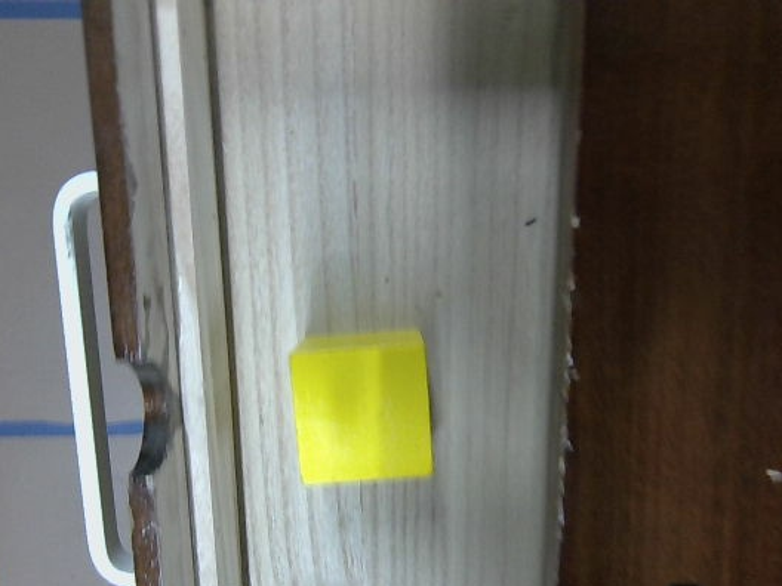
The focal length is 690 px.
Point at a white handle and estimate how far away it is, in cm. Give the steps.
Position in the image: (113, 561)
Opposite edges: (72, 178), (110, 581)
Span in the image = √((110 − 72)² + (581 − 178)²) = 405 px
Real span ≈ 15.9 cm
Distance = focal length × real span ÷ span in the image = 690 × 15.9 ÷ 405 = 27.1 cm
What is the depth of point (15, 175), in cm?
39.5
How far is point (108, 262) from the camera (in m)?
0.22
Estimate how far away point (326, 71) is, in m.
0.28
